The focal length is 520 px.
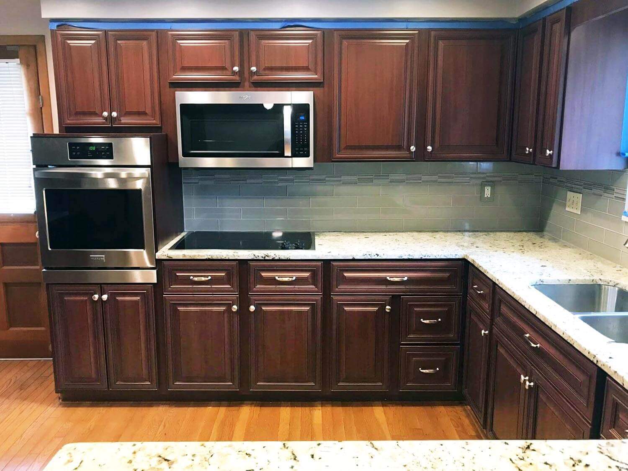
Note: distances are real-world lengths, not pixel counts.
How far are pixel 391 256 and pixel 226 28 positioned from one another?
5.11 feet

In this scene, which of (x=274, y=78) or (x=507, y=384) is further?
(x=274, y=78)

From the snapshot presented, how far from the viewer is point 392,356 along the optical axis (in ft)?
9.47

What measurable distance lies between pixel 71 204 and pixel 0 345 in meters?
1.50

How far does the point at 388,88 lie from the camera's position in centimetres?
293

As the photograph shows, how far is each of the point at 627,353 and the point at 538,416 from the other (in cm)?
55

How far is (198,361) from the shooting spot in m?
2.89

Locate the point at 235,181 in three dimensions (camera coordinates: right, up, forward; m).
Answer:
(-0.50, 0.35, 3.34)

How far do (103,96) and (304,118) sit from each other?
1136 mm

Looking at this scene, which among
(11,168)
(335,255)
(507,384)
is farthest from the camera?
(11,168)

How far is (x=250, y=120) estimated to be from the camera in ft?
9.46

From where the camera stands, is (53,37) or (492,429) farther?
(53,37)

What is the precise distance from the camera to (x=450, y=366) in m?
2.89

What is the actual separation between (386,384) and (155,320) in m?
1.34

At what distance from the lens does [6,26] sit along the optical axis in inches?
127

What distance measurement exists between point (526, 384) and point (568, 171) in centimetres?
153

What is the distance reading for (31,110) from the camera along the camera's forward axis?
3.30 meters

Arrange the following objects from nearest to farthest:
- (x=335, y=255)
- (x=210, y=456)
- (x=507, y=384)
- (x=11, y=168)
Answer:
(x=210, y=456) → (x=507, y=384) → (x=335, y=255) → (x=11, y=168)

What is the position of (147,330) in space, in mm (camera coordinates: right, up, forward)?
(-918, -524, 2857)

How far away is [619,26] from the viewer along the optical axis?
2346 millimetres

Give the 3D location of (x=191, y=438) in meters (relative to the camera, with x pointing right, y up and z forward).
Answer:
(-0.62, -1.03, 2.62)

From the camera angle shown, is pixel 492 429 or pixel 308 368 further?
pixel 308 368

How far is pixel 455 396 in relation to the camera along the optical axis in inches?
116
